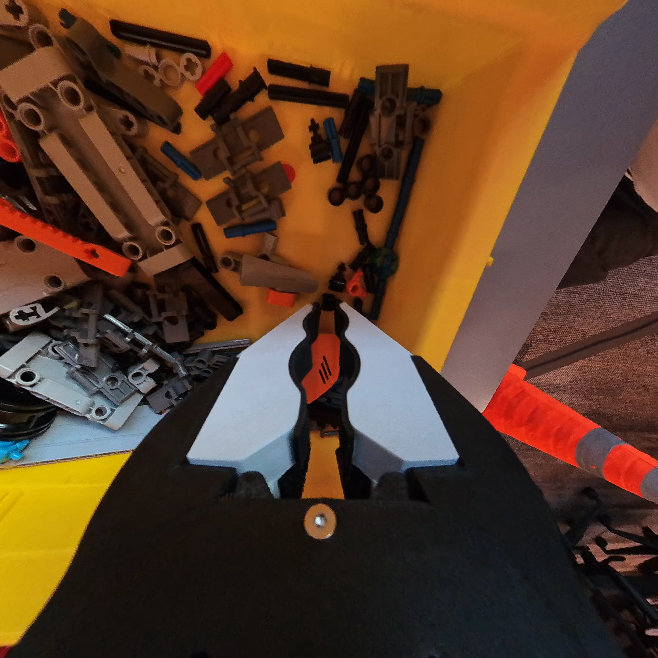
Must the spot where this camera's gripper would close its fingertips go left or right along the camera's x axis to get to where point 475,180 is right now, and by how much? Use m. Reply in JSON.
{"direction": "right", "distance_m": 0.048}

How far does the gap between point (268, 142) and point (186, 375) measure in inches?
4.99

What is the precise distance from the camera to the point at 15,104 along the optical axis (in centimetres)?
9.9

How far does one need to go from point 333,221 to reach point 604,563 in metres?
2.764

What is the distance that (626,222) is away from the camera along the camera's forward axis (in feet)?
0.906

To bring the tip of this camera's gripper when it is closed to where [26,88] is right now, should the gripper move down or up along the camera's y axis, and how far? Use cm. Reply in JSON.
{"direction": "up", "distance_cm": 6.4}

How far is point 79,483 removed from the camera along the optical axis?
0.457ft

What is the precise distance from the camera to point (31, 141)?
99 mm

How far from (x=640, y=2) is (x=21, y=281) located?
0.877ft

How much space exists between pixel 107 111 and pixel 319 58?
0.079 meters

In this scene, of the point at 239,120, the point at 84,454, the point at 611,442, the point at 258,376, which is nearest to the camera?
the point at 258,376

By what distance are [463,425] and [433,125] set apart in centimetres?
11.6

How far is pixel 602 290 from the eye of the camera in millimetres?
1001

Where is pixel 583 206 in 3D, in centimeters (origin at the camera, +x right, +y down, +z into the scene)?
(13.3, -6.4, 14.5)

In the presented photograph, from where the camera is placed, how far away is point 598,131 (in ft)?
0.418

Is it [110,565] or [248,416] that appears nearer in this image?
[110,565]

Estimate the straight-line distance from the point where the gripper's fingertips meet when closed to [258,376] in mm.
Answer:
75

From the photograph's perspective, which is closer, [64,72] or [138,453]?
[138,453]

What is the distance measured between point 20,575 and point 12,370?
3.25 inches

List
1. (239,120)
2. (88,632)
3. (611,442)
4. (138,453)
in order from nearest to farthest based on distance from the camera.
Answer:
1. (88,632)
2. (138,453)
3. (239,120)
4. (611,442)

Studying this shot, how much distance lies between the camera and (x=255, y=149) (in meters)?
0.109

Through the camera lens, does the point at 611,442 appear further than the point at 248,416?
Yes

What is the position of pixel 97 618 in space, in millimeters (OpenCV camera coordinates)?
(-34, 42, 40)

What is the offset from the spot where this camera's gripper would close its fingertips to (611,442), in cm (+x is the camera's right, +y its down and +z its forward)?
(71.8, 30.4, 54.9)

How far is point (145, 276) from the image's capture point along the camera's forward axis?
137 millimetres

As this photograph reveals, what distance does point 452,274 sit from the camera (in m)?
0.102

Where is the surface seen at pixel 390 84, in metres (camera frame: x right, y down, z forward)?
(0.021, -0.086, 0.097)
